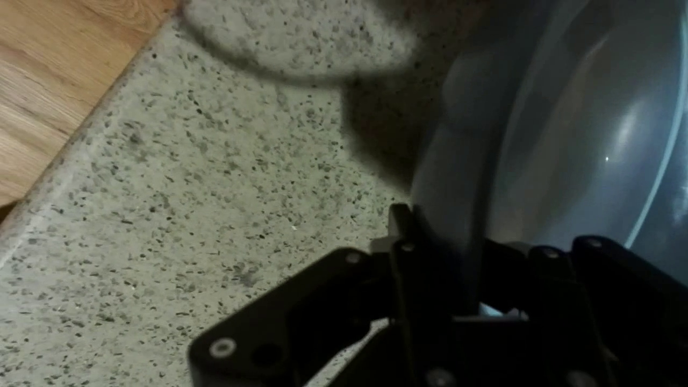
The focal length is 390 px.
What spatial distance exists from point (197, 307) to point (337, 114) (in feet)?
0.483

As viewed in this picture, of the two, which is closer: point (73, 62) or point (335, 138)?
point (335, 138)

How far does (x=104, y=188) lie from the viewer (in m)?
0.201

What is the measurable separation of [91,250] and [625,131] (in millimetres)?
297

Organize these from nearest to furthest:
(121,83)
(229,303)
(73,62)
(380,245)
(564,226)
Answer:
1. (380,245)
2. (121,83)
3. (564,226)
4. (229,303)
5. (73,62)

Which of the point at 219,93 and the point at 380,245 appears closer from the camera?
the point at 380,245

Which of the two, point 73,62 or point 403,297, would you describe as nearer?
point 403,297

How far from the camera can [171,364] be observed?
24.1cm

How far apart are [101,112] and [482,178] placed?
184 millimetres

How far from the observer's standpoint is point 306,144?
0.808 ft

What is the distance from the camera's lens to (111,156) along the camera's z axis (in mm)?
200

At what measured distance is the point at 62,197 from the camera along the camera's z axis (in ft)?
0.638

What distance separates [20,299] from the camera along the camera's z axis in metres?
0.197

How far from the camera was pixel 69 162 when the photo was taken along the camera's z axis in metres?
0.194

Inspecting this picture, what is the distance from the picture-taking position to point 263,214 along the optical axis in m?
0.245

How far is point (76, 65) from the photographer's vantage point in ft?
2.854

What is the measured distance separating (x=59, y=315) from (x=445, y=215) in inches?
8.15

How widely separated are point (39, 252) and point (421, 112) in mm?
239

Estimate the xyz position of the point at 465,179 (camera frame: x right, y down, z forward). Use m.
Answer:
(0.036, -0.005, 0.119)

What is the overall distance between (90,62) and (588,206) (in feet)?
3.315

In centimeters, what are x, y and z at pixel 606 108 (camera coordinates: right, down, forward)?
(14.2, -4.7, 21.5)

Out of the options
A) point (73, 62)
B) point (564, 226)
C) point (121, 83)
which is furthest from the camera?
point (73, 62)

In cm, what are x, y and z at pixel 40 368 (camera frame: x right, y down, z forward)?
(-16.2, 9.2, 21.0)
